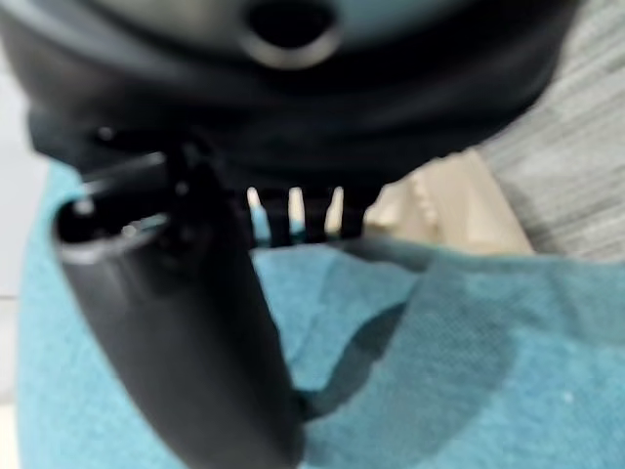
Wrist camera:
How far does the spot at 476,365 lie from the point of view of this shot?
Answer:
9.1 cm
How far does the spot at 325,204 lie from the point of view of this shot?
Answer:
11.1 cm
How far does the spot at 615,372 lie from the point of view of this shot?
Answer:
8.0 cm
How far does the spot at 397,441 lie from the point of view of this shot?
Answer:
9.4 cm
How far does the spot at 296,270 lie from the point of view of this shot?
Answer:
12.0 cm
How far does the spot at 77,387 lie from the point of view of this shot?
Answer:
15.4 cm
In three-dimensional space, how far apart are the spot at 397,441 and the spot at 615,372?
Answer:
6.4 cm
